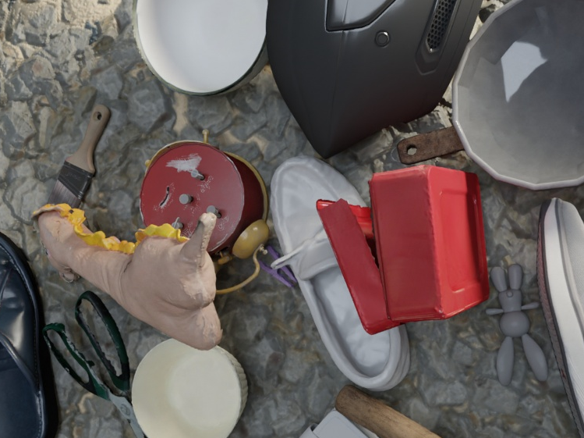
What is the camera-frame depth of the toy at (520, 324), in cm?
66.9
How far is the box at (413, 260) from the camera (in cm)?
62.2
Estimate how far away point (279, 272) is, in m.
0.727
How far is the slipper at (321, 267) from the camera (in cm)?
69.6
